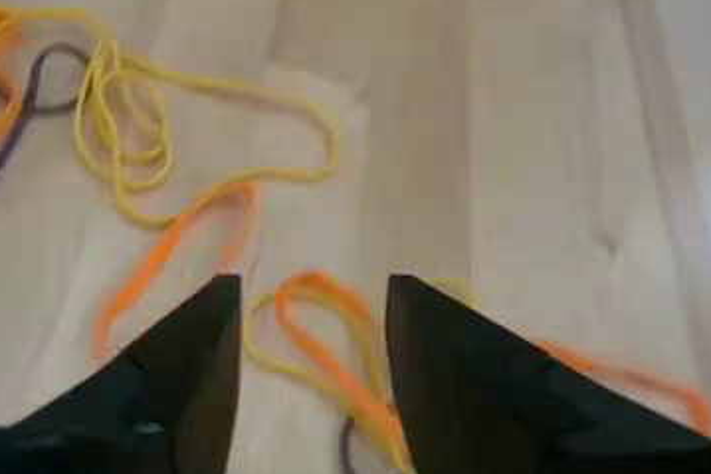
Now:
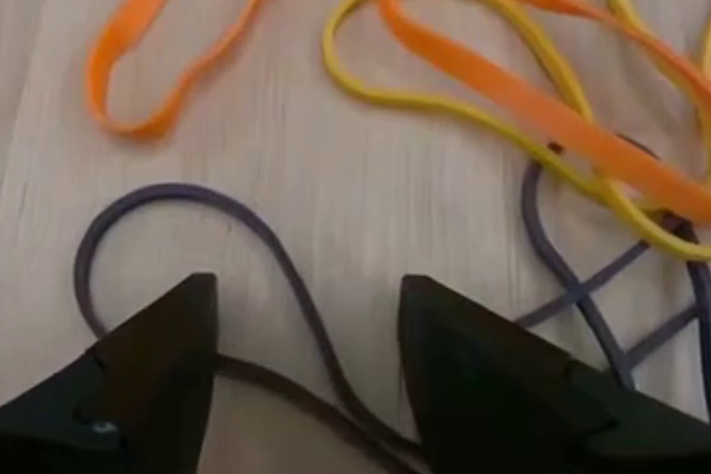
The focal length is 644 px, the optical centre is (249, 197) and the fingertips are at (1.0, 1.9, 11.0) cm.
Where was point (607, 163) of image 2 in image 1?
[384, 425]
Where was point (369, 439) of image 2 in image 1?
out of view
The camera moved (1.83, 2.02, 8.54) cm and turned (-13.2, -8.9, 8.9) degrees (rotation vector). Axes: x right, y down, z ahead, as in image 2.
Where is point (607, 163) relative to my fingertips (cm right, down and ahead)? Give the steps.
Same point in image 1: (384, 425)
Lens distortion: small
With the camera's turn undone = (384, 425) rotated by (13.2, 8.9, -8.9) degrees = (506, 244)
Shift in x = 506 - 607 = -101 px
Pixels from centre = 506 - 249 = 257 px
Depth = (focal length * move right - pixels from centre * move ahead) / shift = (644 * 1.83 - 257 * 8.54) / (-101) = (1178.52 - 2194.78) / (-101) = -1016.26 / (-101) = 10.1 cm
Right of the camera = (x - centre x) * depth / focal length = (607 - 249) * 10.1 / 644 = 5.6 cm
Down from the camera = (y - centre y) * depth / focal length = (163 - 197) * 10.1 / 644 = -0.5 cm
From the fingertips = (right, down, depth) - fingertips = (5.6, -0.5, 10.1) - (1.0, 1.9, 11.0) = (4.6, -2.4, -0.9) cm
Would closing now pinch that exact spot? no
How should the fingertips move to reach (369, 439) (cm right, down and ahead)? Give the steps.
Same point in image 1: out of view, so can't triangulate
Estimated depth ≈ 10.1 cm
Right of the camera = (x - centre x) * depth / focal length = (369 - 249) * 10.1 / 644 = 1.9 cm
Down from the camera = (y - centre y) * depth / focal length = (439 - 197) * 10.1 / 644 = 3.8 cm
From the fingertips = (right, down, depth) - fingertips = (1.9, 3.8, 10.1) - (1.0, 1.9, 11.0) = (0.9, 1.9, -0.9) cm
Would closing now pinch that exact spot? maybe
